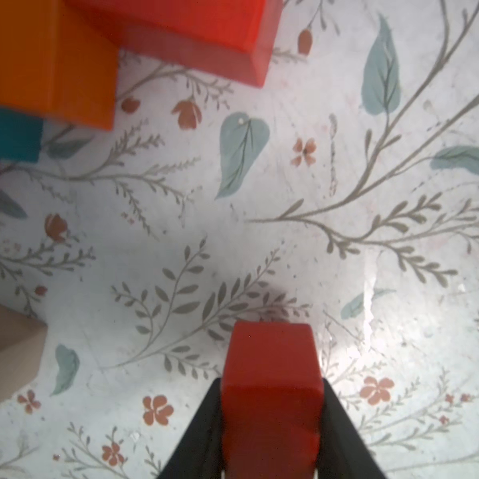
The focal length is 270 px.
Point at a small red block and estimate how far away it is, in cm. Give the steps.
Pixel: (272, 390)
Endpoints: (221, 400), (323, 400)
Span in pixels = 323 - 221 = 102 px
Actual span ~ 2.8 cm
Distance from the camera = focal length * actual span / span in pixels = 270 * 2.8 / 102 = 7.4 cm
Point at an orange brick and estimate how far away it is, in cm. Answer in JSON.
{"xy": [43, 60], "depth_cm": 8.2}
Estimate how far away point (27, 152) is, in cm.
11.2
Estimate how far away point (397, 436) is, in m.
0.12
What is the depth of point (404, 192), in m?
0.11
